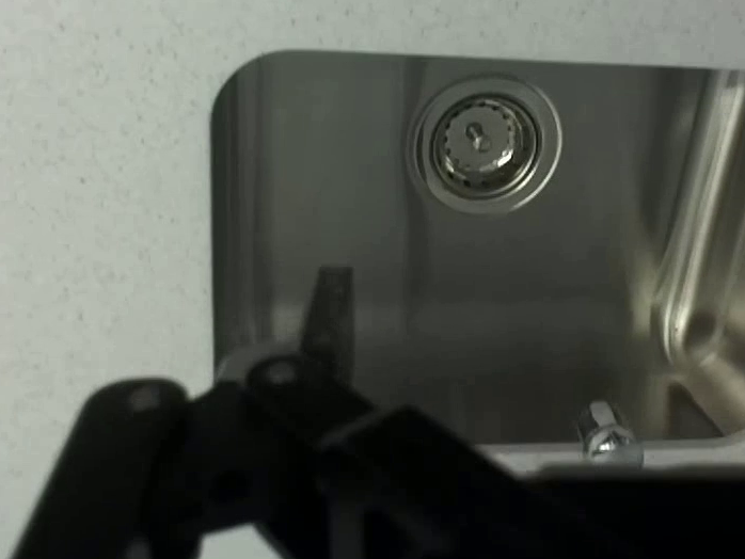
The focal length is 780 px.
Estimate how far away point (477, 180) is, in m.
0.626
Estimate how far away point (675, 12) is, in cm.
41.5
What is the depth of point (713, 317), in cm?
64.1
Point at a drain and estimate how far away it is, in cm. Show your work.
Pixel: (485, 148)
Edge pixels: (416, 136), (557, 152)
Apparent size = sqrt((557 - 416)^2 + (152 - 136)^2) = 142 px
Actual size: about 11.3 cm
Depth = focal length * actual size / apparent size = 780 * 11.3 / 142 = 62.1 cm
